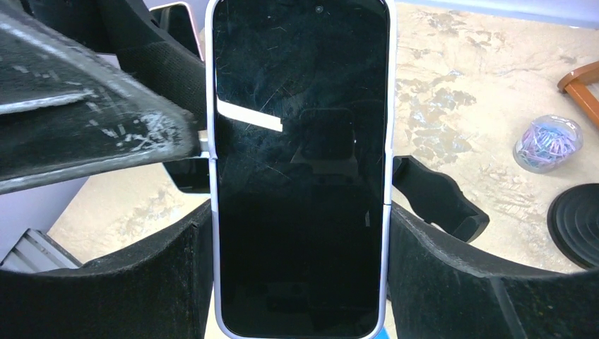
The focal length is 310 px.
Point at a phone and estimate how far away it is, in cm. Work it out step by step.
Position in the image: (300, 53)
Endpoints: (210, 169), (390, 169)
Size in the image = 390 - 210 = 180 px
True size: about 7.1 cm
Distance from the camera = focal length * true size / size in the image = 310 * 7.1 / 180 = 12.2 cm
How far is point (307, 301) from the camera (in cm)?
12.4
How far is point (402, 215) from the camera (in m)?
0.12
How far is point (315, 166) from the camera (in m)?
0.12
